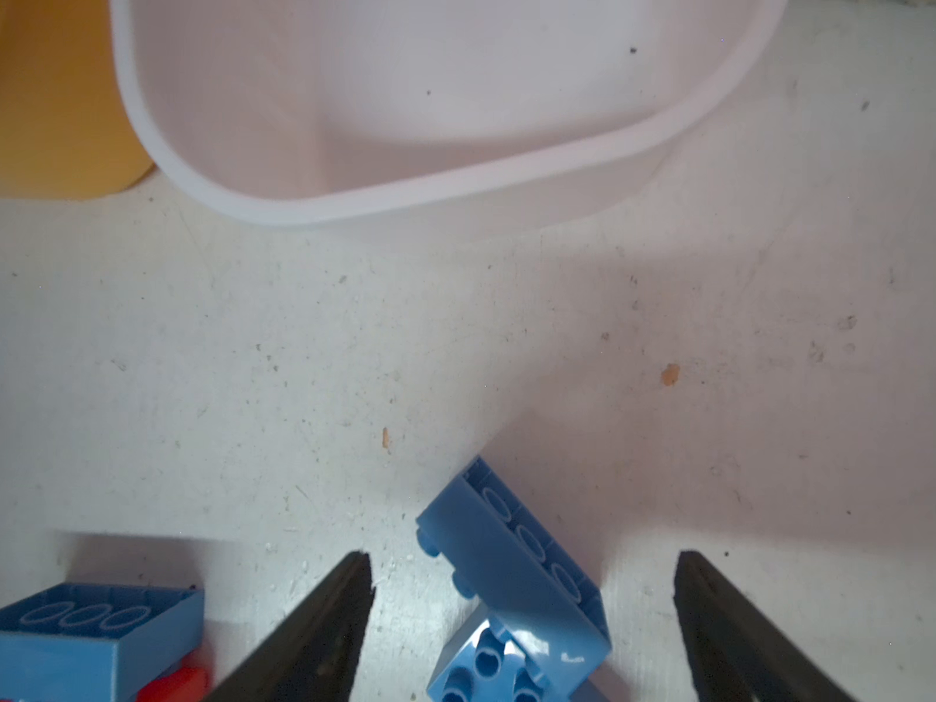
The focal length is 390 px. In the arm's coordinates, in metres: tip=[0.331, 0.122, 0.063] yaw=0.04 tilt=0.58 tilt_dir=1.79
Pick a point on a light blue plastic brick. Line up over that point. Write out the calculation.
Light blue plastic brick: pixel (510, 564)
Spot straight below the gripper: (523, 531)
Error right in the picture: about -0.003 m
Error up in the picture: about -0.008 m
Picture right, in the arm's axes = (cos(yaw), sin(yaw)) = (cos(0.04), sin(0.04)) = (0.999, 0.040)
Picture up, in the arm's axes = (-sin(yaw), cos(yaw)) = (-0.040, 0.999)
Move = error right * picture right + error up * picture up = -0.003 * (0.999, 0.040) + (-0.008) * (-0.040, 0.999) = (-0.003, -0.008) m
New position = tip + move = (0.331, 0.122) + (-0.003, -0.008) = (0.328, 0.114) m
Length of the move = sqrt((-0.003)^2 + (-0.008)^2) = 0.009 m
Already lined up (within 0.02 m)? 0.009 < 0.02, so yes
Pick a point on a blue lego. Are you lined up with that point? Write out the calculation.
Blue lego: pixel (78, 644)
Spot straight below the gripper: (523, 531)
Error right in the picture: about -0.148 m
Error up in the picture: about -0.037 m
Picture right, in the arm's axes = (cos(yaw), sin(yaw)) = (cos(0.04), sin(0.04)) = (0.999, 0.040)
Picture up, in the arm's axes = (-sin(yaw), cos(yaw)) = (-0.040, 0.999)
Move = error right * picture right + error up * picture up = -0.148 * (0.999, 0.040) + (-0.037) * (-0.040, 0.999) = (-0.146, -0.043) m
New position = tip + move = (0.331, 0.122) + (-0.146, -0.043) = (0.185, 0.079) m
Length of the move = sqrt((-0.146)^2 + (-0.043)^2) = 0.152 m
Lined up (within 0.02 m)? 0.152 >= 0.02, so no
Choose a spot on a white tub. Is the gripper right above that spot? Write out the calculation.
White tub: pixel (467, 115)
Spot straight below the gripper: (523, 531)
Error right in the picture: about -0.021 m
Error up in the picture: about 0.140 m
Picture right, in the arm's axes = (cos(yaw), sin(yaw)) = (cos(0.04), sin(0.04)) = (0.999, 0.040)
Picture up, in the arm's axes = (-sin(yaw), cos(yaw)) = (-0.040, 0.999)
Move = error right * picture right + error up * picture up = -0.021 * (0.999, 0.040) + 0.140 * (-0.040, 0.999) = (-0.027, 0.139) m
New position = tip + move = (0.331, 0.122) + (-0.027, 0.139) = (0.304, 0.261) m
Length of the move = sqrt((-0.027)^2 + 0.139^2) = 0.142 m
Lined up (within 0.02 m)? 0.142 >= 0.02, so no
